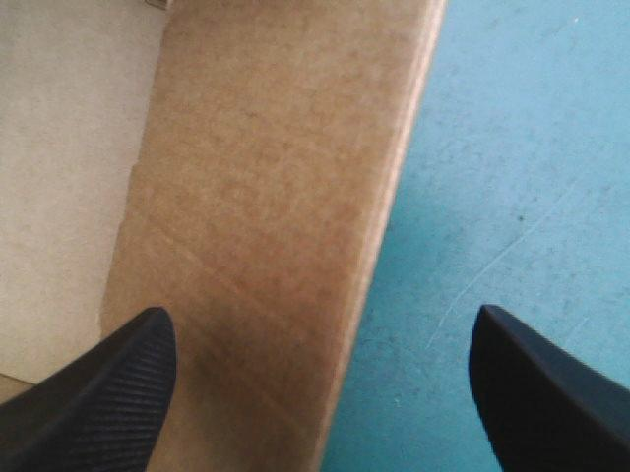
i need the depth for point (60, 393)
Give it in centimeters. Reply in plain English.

From the lens, point (60, 393) is about 8.1 cm away.

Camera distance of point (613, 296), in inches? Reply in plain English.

The distance between the lens and point (613, 296) is 7.8 in.

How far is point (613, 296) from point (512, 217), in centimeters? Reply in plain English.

Point (512, 217) lies at a distance from point (613, 296) of about 5.1 cm.

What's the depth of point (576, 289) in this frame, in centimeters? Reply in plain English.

Point (576, 289) appears at a camera distance of 19.9 cm.

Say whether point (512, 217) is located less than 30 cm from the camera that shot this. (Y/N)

Y.

